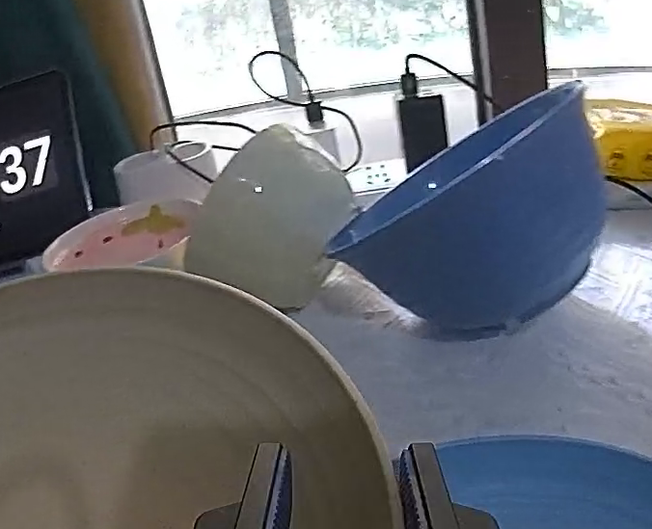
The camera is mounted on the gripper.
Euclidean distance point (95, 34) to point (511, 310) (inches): 17.4
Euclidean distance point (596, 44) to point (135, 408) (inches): 88.3
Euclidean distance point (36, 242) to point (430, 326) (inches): 14.7
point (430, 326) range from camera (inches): 13.3
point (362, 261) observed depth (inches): 10.9
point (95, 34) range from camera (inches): 19.5
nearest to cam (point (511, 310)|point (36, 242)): point (511, 310)
